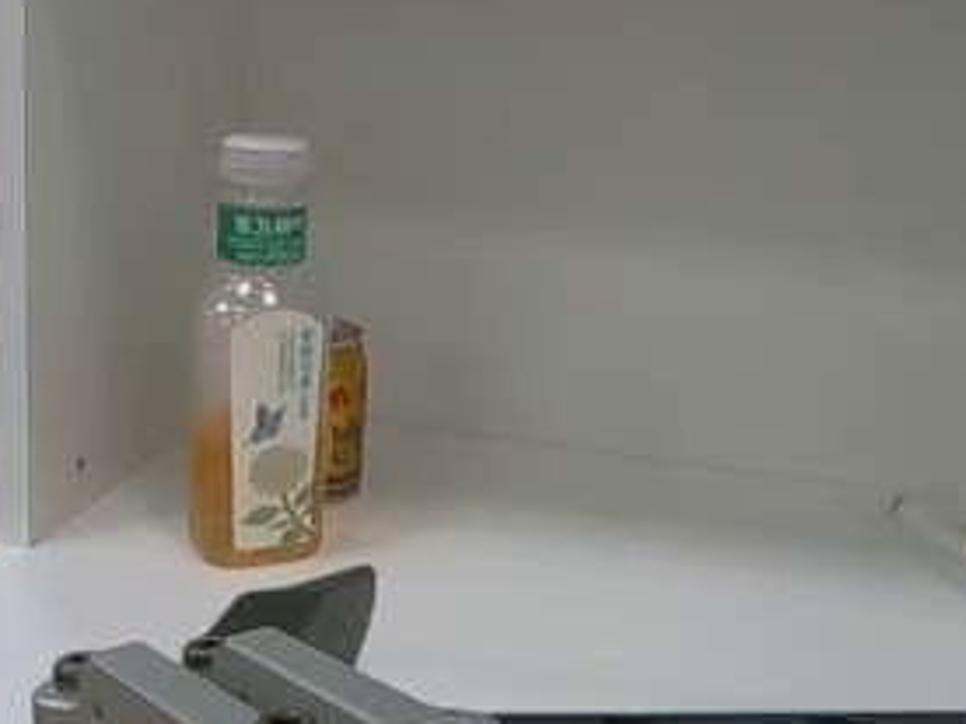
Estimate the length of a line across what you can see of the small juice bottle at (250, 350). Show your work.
Real size ~ 5.8 cm
Edge pixels: (196, 349), (322, 353)
Apparent size = sqrt((322 - 196)**2 + (353 - 349)**2) = 126 px
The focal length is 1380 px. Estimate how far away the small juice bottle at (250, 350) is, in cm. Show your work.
Depth = focal length * real size / apparent size = 1380 * 5.8 / 126 = 63.5 cm
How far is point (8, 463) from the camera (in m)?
0.65
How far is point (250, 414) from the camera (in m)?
0.64
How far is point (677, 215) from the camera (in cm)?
82.8
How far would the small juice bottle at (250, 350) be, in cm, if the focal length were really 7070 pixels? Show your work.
Depth = focal length * real size / apparent size = 7070 * 5.8 / 126 = 325.4 cm
